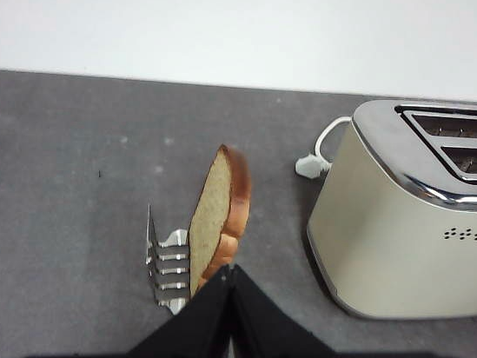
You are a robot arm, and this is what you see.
How far is the bread at pixel x=218, y=216 from where the picture was taken? Answer in a sentence.
The bread at pixel x=218, y=216 lies at roughly 34.3 cm from the camera.
How far must I push the gripper forward so the fingertips line up with the toaster at pixel x=388, y=242? Answer in a sentence.
The toaster at pixel x=388, y=242 lies ahead of the gripper tips, along the gripper axis, by 19.4 cm.
Are you pointing at the bread at pixel x=218, y=216 closely enough that the miss is under 3 cm? (yes/no)
No
